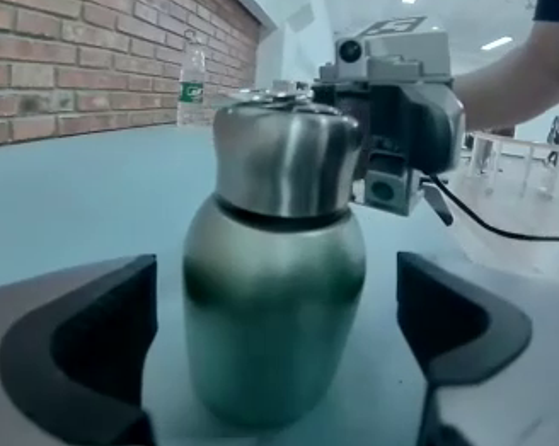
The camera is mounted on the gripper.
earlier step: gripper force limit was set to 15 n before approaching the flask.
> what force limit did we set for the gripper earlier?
the gripper force limit was set to 15 n.
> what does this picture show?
a small metal flask with a green body stands on a pale table between two dark gripper fingers, with another device behind it.
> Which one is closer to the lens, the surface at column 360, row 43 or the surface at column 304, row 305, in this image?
The surface at column 304, row 305
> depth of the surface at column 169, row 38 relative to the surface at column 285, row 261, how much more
625 millimetres
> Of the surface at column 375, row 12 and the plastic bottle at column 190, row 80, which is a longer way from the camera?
The surface at column 375, row 12
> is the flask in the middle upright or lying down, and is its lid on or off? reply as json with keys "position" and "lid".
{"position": "upright", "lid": "on"}
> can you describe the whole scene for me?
a shiny flask with a silver top and greenish body sits on a light blue-looking table, framed by a pair of black gripper fingers. behind it there's a grey and black device with a cable, and someone's arm reaches in from the right. a clear bottle with a green label stands near a brick wall at the back left.
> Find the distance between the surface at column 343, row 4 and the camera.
3382 millimetres
